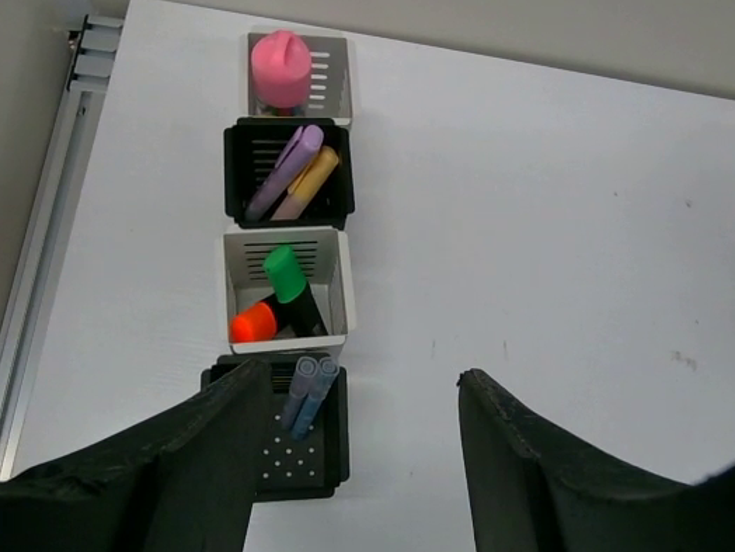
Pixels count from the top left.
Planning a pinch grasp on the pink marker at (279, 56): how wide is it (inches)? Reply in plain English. The physical width of the pink marker at (279, 56) comes out to 1.6 inches.
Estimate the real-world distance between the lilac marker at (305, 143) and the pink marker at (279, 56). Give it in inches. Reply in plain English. The actual distance between the lilac marker at (305, 143) and the pink marker at (279, 56) is close to 2.4 inches.
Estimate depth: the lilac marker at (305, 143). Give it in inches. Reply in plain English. The picture puts the lilac marker at (305, 143) at a depth of 14.9 inches.
